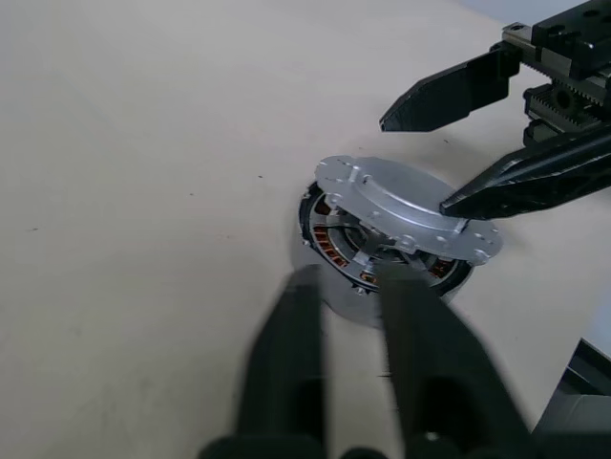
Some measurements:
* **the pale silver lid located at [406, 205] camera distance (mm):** 143
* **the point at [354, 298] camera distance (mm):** 151
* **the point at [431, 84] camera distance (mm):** 178
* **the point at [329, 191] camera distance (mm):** 150
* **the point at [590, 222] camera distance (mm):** 242
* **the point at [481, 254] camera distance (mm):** 140
